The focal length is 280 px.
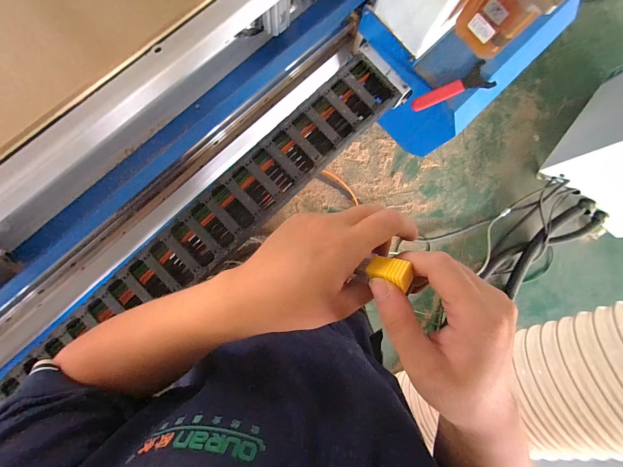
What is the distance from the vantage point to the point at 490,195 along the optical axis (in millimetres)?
1379

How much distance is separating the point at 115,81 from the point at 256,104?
0.936ft

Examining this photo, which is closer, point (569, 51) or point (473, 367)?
point (473, 367)

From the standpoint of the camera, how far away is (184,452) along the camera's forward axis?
16.9 cm

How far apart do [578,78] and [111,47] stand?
6.465ft

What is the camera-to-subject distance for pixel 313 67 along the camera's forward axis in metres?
0.696

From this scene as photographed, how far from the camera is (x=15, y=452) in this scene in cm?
18.2

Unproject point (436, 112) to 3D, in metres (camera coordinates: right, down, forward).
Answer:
(0.315, -0.305, 0.692)

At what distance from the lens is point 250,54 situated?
63.5 cm

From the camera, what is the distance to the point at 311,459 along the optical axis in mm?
184

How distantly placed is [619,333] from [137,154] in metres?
0.818

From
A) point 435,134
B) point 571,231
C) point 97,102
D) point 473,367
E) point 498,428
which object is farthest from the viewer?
point 571,231

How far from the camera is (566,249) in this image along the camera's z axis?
1346mm

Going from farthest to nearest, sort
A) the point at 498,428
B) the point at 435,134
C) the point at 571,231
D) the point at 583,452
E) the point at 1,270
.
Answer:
the point at 571,231 > the point at 435,134 > the point at 1,270 > the point at 583,452 > the point at 498,428

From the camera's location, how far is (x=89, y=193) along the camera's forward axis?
0.572 meters

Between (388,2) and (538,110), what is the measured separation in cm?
133.6

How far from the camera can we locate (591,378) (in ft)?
0.999

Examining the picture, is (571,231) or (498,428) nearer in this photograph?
(498,428)

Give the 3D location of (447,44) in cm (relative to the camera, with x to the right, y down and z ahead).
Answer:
(31.4, -43.6, 63.4)

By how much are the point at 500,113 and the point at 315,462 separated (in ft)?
5.796

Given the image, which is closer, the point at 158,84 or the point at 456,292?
the point at 456,292

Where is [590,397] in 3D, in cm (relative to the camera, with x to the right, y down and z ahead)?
(30.8, 18.1, 30.3)

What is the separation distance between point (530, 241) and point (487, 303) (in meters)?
1.490
